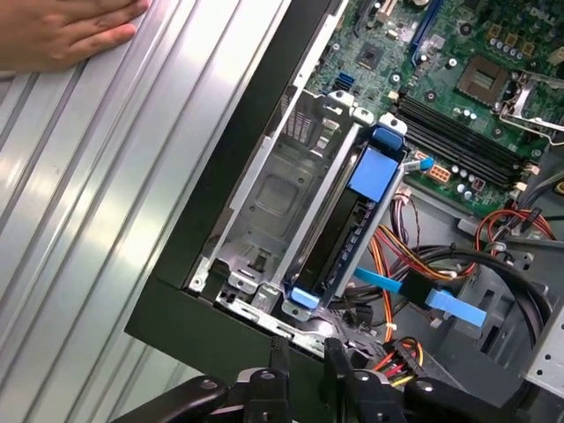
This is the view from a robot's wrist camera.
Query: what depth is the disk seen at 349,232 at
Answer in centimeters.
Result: 20.8 centimeters
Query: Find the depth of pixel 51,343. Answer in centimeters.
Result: 36.7 centimeters
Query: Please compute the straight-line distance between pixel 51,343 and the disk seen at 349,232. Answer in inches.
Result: 13.8 inches
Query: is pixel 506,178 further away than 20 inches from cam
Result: No
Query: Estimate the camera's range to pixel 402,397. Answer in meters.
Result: 0.108 meters
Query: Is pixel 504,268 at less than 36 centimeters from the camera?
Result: Yes
